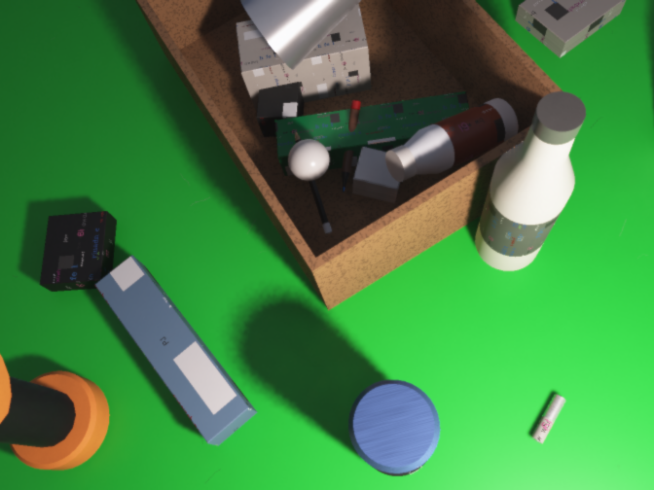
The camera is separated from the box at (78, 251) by 646 millimetres.
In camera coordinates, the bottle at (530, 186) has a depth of 469 millimetres.
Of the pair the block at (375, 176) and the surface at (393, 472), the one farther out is the block at (375, 176).
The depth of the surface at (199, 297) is 641 millimetres.
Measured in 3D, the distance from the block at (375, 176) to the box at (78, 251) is 314 millimetres.
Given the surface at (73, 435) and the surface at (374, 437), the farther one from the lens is the surface at (73, 435).
